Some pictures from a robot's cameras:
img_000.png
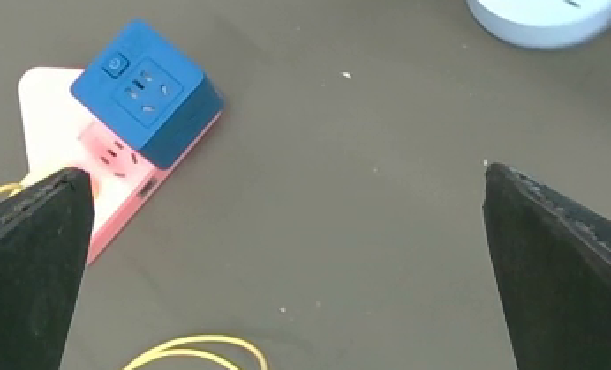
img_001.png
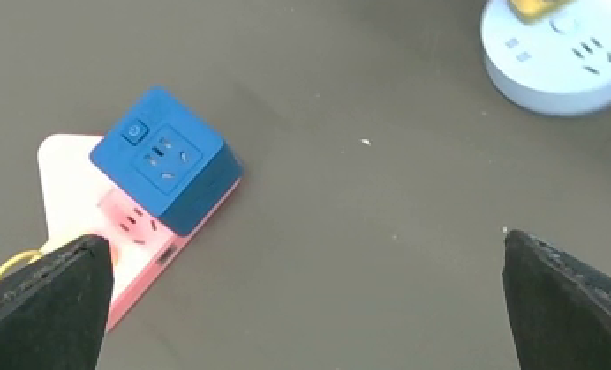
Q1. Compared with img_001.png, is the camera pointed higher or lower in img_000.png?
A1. Lower

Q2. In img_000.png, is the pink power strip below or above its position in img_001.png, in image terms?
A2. Above

